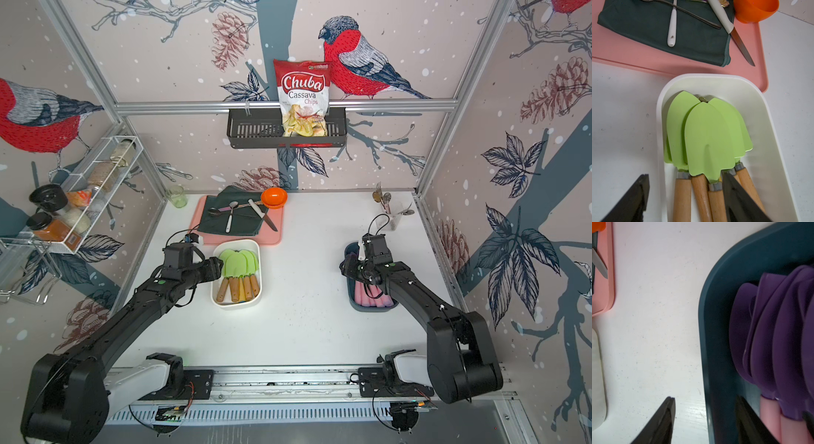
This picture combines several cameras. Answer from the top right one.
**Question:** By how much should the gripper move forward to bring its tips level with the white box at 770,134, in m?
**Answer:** 0.078 m

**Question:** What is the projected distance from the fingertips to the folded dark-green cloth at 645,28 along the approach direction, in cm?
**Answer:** 20.8 cm

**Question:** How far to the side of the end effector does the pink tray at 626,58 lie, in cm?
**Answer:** left by 10.2 cm

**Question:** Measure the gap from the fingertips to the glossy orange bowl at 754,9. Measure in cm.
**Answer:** 33.5 cm

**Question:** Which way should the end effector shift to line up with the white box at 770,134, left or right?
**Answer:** right

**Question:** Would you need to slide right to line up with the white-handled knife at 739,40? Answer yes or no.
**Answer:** yes

